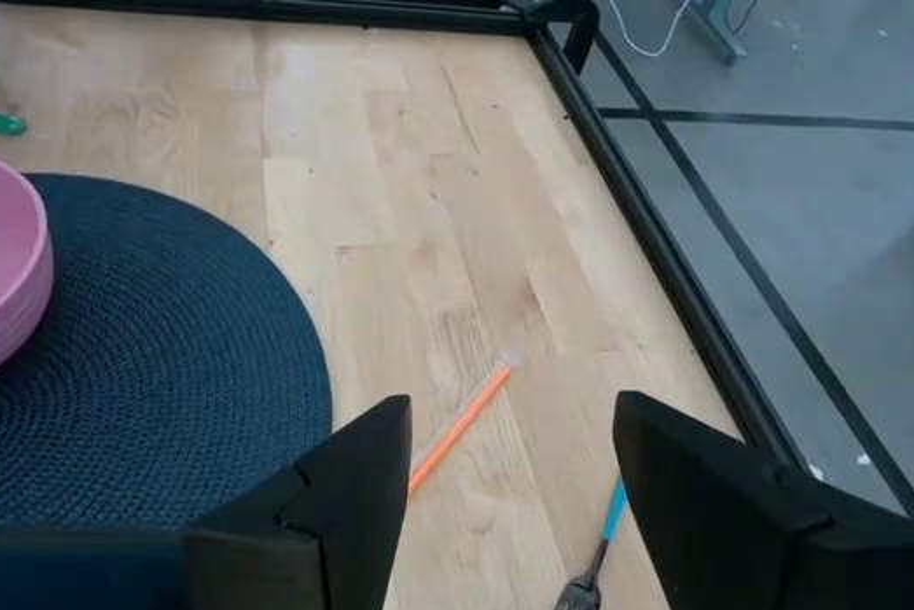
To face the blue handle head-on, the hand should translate 81 mm to the right and 174 mm down.
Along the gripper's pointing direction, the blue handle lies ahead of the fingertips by 174 mm.
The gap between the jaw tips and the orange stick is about 273 mm.
